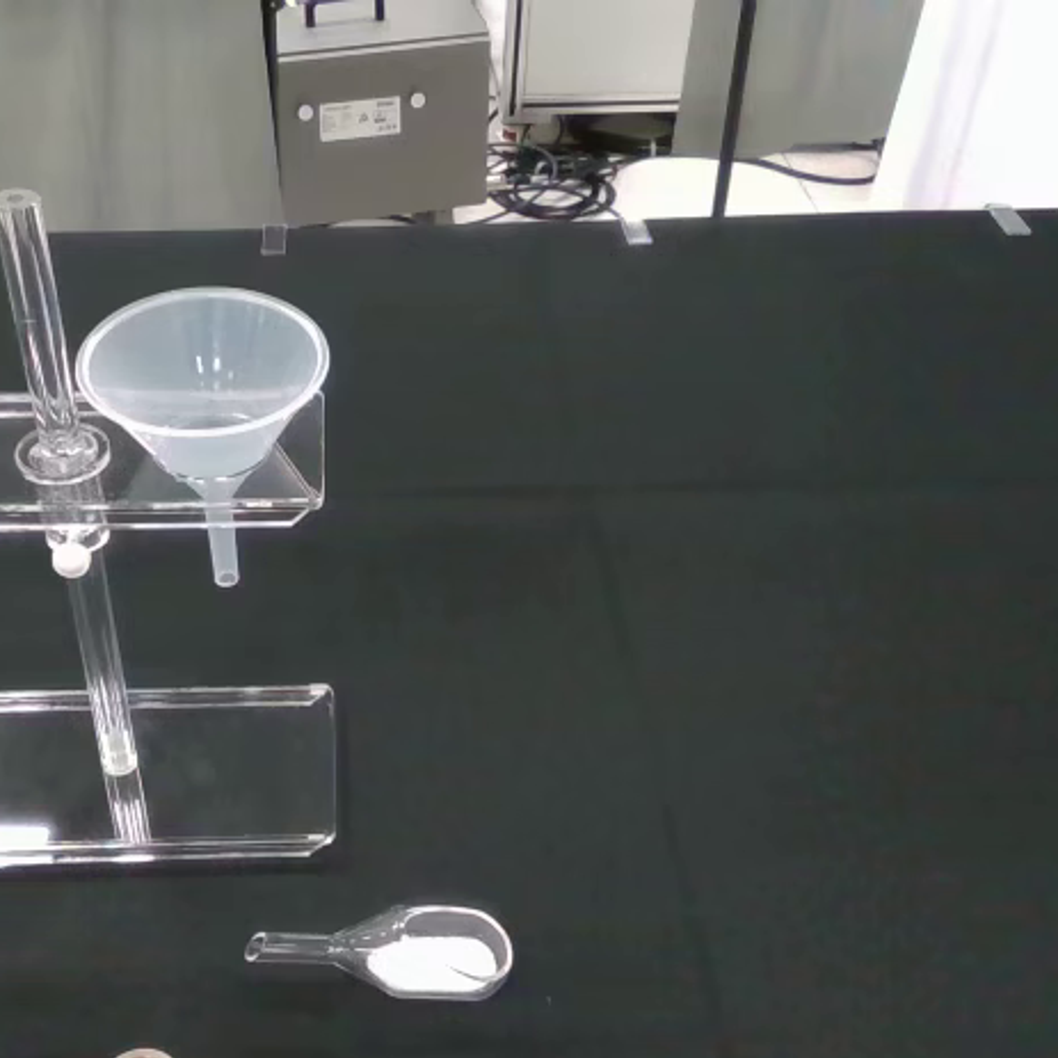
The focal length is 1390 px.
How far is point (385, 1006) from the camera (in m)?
0.557
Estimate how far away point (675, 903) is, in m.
0.594
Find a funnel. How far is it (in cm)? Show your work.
Pixel: (202, 391)
Endpoints: (155, 461), (325, 340)
Size in the image = √((325 − 155)² + (461 − 340)²) = 209 px
Real size ≈ 7.6 cm
Distance from the camera = focal length × real size / size in the image = 1390 × 7.6 / 209 = 50.5 cm
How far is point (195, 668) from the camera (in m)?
0.703
